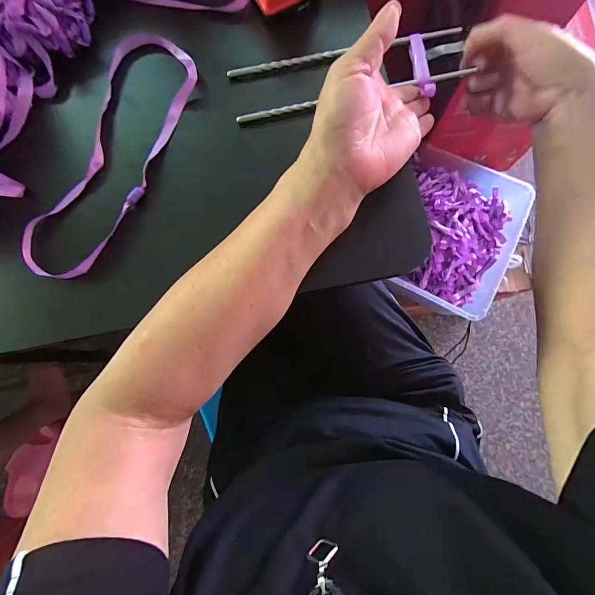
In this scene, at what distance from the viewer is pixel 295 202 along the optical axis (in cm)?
23.1

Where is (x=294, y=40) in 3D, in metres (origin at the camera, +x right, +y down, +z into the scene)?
(-0.003, -0.342, 0.446)

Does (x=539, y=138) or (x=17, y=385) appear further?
(x=17, y=385)

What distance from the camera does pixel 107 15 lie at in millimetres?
420

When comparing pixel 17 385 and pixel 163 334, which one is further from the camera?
pixel 17 385

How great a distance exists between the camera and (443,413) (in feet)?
1.413

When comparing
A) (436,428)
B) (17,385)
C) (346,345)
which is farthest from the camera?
(17,385)

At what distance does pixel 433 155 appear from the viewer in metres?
0.672

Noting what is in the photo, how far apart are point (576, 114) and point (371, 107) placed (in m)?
0.197

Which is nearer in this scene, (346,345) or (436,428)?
(436,428)

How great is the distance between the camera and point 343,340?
45.5 centimetres

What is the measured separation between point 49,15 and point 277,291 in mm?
343

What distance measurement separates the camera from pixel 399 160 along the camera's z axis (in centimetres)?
24.7

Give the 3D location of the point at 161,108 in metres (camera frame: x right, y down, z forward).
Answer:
(-0.134, -0.189, 0.340)

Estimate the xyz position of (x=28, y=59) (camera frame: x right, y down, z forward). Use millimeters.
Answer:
(-263, -234, 338)

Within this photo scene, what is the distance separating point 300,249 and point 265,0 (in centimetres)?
25.7

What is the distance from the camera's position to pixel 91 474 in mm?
209

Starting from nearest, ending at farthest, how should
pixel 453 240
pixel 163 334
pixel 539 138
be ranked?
pixel 163 334 < pixel 539 138 < pixel 453 240

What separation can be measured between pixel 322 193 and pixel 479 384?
38.24 inches

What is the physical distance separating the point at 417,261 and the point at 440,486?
169 mm

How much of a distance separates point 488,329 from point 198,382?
3.231 ft

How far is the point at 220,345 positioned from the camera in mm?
237

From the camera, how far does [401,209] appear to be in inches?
10.99
